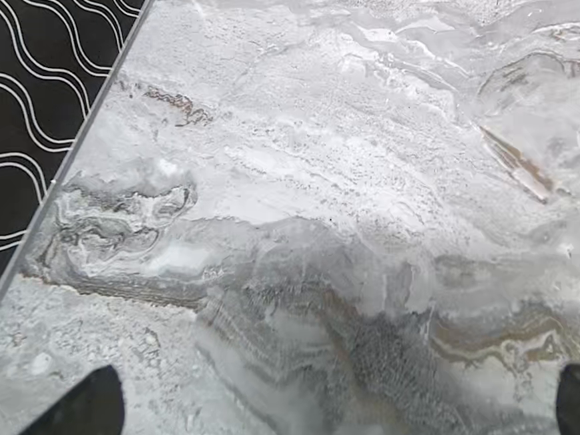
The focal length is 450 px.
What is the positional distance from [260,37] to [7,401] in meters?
0.252

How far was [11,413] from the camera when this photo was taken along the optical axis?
0.846 ft

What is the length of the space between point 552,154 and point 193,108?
0.230m

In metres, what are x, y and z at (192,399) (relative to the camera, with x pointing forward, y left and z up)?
(0.225, 0.042, -0.075)

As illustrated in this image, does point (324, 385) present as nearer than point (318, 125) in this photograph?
Yes

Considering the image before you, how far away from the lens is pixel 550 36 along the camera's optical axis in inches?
9.41

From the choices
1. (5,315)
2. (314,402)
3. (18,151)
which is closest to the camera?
(314,402)

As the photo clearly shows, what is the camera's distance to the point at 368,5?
305mm

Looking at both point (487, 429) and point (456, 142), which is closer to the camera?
point (487, 429)

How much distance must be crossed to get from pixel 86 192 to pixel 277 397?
0.186m

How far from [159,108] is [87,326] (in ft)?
0.468

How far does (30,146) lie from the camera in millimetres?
378

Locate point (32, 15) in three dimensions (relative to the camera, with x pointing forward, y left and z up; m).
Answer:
(0.373, 0.206, 0.155)

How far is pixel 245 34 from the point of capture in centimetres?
33.6

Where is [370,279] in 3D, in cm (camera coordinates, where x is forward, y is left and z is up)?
(21.7, -4.0, -2.7)

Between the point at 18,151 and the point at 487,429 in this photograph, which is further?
the point at 18,151

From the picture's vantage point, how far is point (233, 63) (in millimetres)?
325

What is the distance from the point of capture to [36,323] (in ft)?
0.913

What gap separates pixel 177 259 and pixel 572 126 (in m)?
0.222

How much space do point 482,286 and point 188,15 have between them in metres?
0.309

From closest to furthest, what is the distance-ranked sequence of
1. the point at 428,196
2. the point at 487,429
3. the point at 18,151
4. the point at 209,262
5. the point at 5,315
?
the point at 487,429, the point at 428,196, the point at 209,262, the point at 5,315, the point at 18,151

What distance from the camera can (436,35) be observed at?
27.1 centimetres

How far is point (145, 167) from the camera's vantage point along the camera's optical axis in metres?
0.306
